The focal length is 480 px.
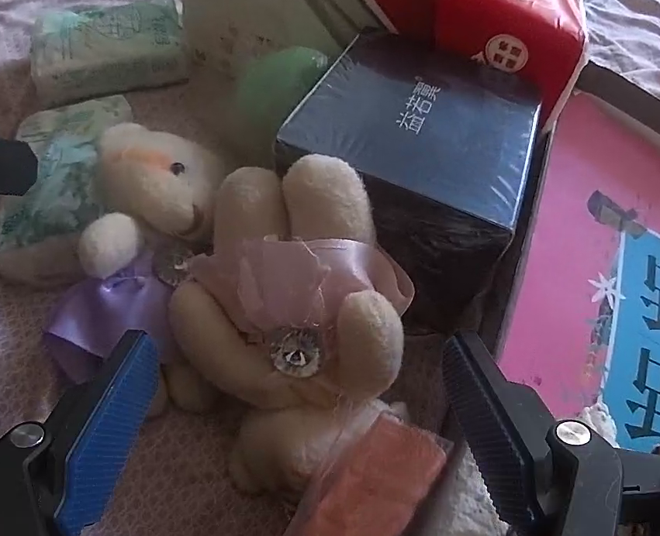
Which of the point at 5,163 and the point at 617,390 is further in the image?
the point at 617,390

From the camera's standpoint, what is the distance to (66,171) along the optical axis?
0.15 meters

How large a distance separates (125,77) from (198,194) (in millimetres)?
96

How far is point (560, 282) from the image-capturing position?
0.592 feet

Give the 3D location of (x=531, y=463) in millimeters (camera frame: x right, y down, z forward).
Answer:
(34, 34, 72)

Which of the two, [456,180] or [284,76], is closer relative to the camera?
[456,180]

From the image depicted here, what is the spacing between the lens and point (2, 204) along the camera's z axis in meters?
0.16

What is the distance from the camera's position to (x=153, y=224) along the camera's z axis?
143 millimetres

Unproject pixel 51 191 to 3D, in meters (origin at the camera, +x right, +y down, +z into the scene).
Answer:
(-0.100, -0.025, 0.150)

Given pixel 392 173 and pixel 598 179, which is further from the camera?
pixel 598 179

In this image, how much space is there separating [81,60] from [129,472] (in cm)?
17.1

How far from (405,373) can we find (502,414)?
0.274ft

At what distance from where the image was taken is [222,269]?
0.13 meters

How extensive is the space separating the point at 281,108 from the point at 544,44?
0.10m

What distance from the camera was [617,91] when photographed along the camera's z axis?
212mm

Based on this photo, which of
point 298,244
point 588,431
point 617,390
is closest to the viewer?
point 588,431

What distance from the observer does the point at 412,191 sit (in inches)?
5.00

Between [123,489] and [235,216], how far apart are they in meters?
0.10

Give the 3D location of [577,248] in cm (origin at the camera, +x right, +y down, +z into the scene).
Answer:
(10.7, -0.6, 18.9)

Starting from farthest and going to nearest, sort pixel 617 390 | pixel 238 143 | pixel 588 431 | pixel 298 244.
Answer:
1. pixel 238 143
2. pixel 617 390
3. pixel 298 244
4. pixel 588 431

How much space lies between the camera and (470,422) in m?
0.10

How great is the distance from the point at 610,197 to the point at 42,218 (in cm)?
24.6

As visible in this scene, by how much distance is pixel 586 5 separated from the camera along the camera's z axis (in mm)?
307
